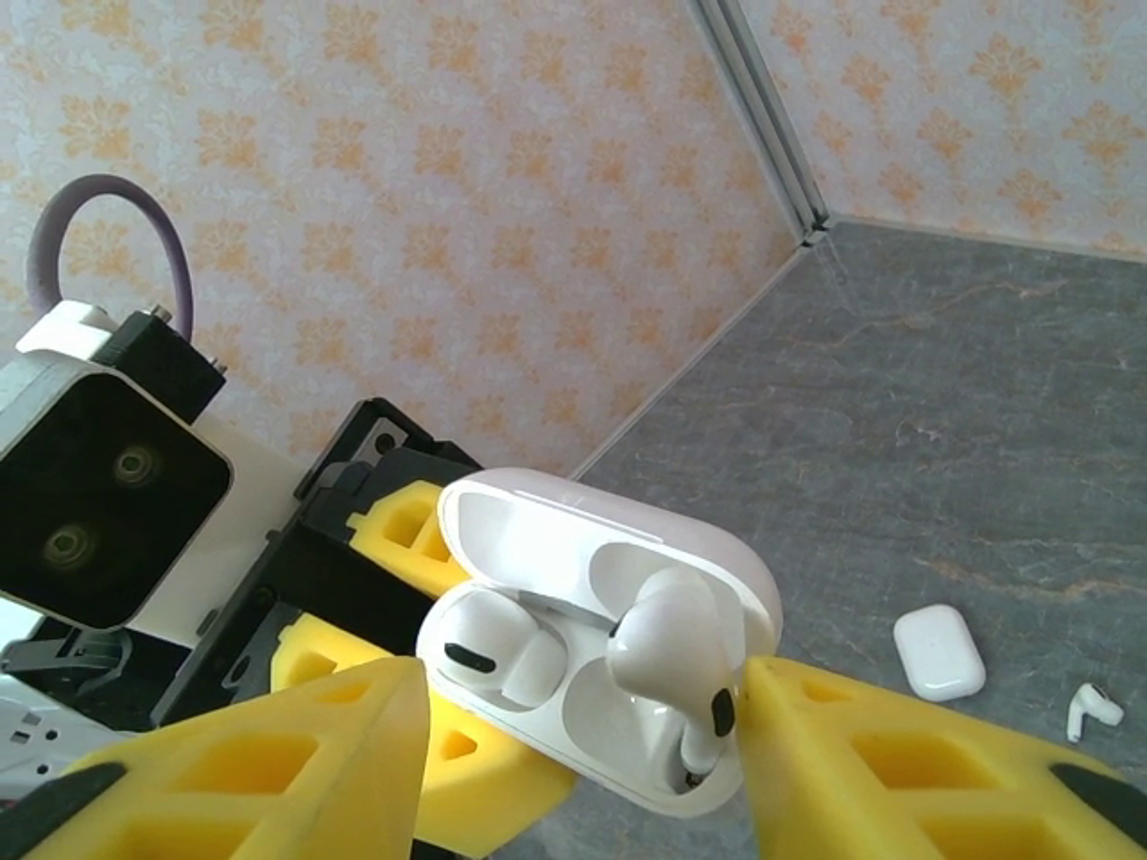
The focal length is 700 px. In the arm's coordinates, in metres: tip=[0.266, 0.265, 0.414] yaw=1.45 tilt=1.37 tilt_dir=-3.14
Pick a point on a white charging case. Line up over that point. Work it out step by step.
White charging case: at (560, 545)
Going straight down, the gripper lands at: (639, 734)
Error right in the picture ≈ -0.001 m
Error up in the picture ≈ 0.022 m
Picture right, in the arm's axes = (cos(yaw), sin(yaw)) = (cos(1.45), sin(1.45)) = (0.121, 0.993)
Picture up, in the arm's axes = (-sin(yaw), cos(yaw)) = (-0.993, 0.121)
Move = error right × picture right + error up × picture up = -0.001 × (0.121, 0.993) + 0.022 × (-0.993, 0.121) = (-0.022, 0.002) m
New position = tip + move = (0.266, 0.265) + (-0.022, 0.002) = (0.244, 0.267) m
Distance to move = √((-0.022)² + 0.002²) = 0.022 m
Lined up before moving (within 0.02 m)? 0.022 ≥ 0.02, so no
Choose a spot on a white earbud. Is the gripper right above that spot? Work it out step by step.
White earbud: at (1088, 703)
Going straight down, the gripper lands at: (639, 734)
Error right in the picture ≈ 0.091 m
Error up in the picture ≈ 0.148 m
Picture right, in the arm's axes = (cos(yaw), sin(yaw)) = (cos(1.45), sin(1.45)) = (0.121, 0.993)
Picture up, in the arm's axes = (-sin(yaw), cos(yaw)) = (-0.993, 0.121)
Move = error right × picture right + error up × picture up = 0.091 × (0.121, 0.993) + 0.148 × (-0.993, 0.121) = (-0.136, 0.108) m
New position = tip + move = (0.266, 0.265) + (-0.136, 0.108) = (0.130, 0.373) m
Distance to move = √((-0.136)² + 0.108²) = 0.174 m
Lined up (within 0.02 m)? 0.174 ≥ 0.02, so no
